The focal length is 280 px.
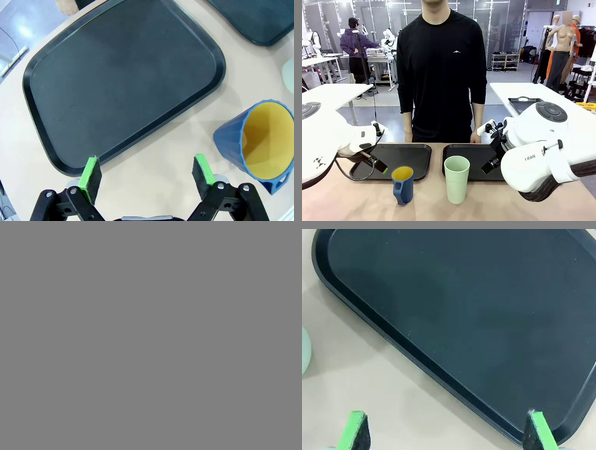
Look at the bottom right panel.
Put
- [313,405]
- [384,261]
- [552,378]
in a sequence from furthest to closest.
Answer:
[552,378] → [384,261] → [313,405]

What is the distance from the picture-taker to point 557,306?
29.6cm

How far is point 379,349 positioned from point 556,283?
208 millimetres

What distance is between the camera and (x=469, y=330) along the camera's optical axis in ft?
0.888

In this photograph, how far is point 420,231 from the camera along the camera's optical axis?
274mm

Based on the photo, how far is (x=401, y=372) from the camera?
0.255 meters

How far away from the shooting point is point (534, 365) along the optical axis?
0.920 ft

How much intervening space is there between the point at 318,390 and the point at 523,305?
0.223m

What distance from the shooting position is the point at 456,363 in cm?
26.4

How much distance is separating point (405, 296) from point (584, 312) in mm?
208

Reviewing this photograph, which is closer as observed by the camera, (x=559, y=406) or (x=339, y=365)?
(x=339, y=365)

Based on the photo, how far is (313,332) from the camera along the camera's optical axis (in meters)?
0.242

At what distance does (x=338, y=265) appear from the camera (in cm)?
25.2

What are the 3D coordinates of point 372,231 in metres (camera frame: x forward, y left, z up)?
(0.264, 0.080, 0.111)

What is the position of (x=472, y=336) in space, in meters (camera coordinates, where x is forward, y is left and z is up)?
(0.271, -0.023, 0.003)

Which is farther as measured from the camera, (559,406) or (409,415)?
(559,406)

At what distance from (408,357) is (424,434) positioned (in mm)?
76

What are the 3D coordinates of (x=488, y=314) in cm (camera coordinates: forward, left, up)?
(27.7, -4.0, 2.5)

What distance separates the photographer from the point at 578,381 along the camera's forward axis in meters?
0.289

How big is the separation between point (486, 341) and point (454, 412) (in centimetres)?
7.6

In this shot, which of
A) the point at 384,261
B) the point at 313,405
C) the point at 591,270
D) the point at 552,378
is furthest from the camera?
the point at 591,270

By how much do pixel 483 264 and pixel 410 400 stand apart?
15.7 cm

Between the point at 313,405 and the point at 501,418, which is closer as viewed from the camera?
the point at 313,405
